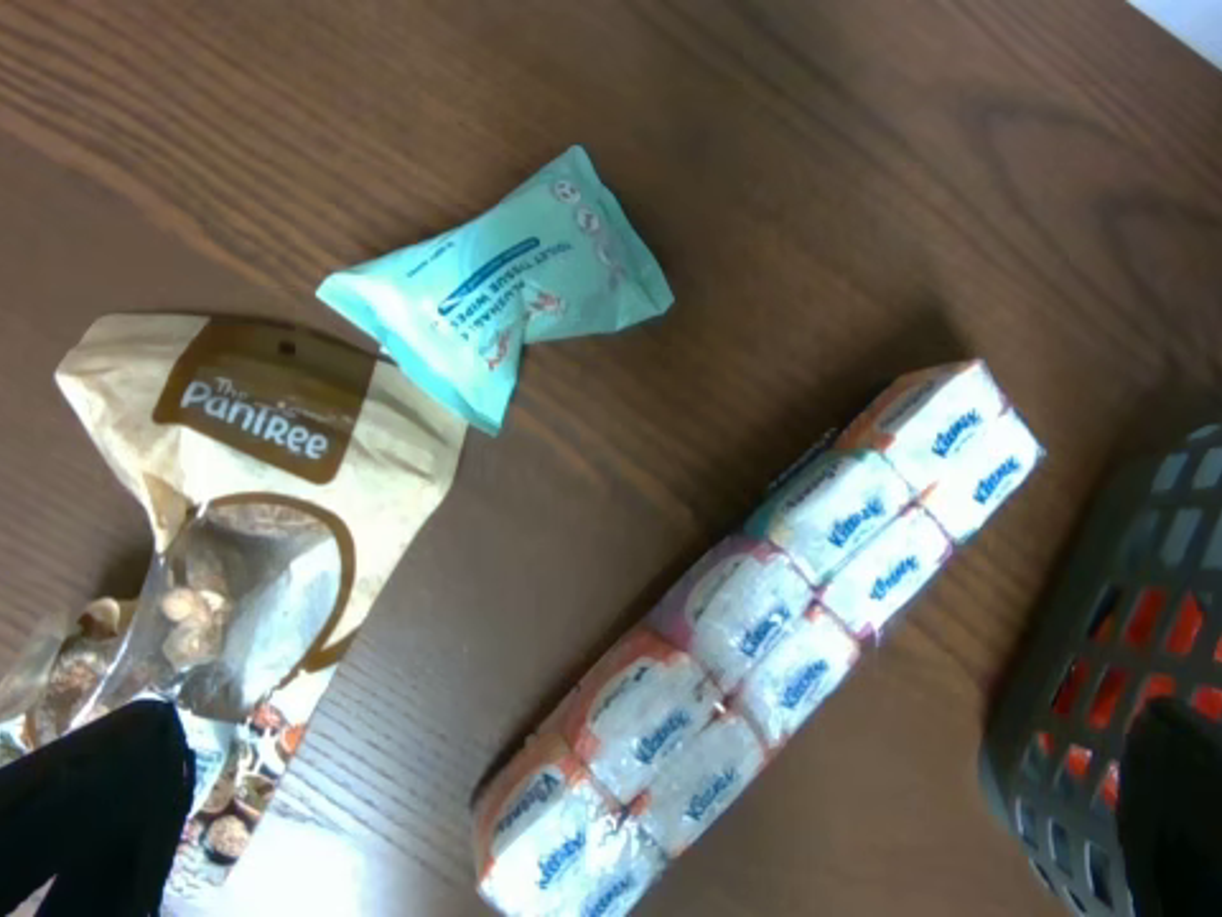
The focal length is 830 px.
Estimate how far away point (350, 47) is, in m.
0.361
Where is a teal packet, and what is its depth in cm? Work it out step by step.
Location: (538, 276)
Endpoints: (398, 364), (622, 214)
Apparent span = √((622 − 398)² + (364 − 214)²) = 270 px
True span ≈ 11.5 cm
Distance from the camera = focal length × true span ÷ apparent span = 830 × 11.5 ÷ 270 = 35.4 cm
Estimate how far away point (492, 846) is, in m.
0.293
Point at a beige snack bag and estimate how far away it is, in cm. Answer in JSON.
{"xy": [278, 447], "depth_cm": 31.0}
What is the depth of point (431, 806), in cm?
35.4
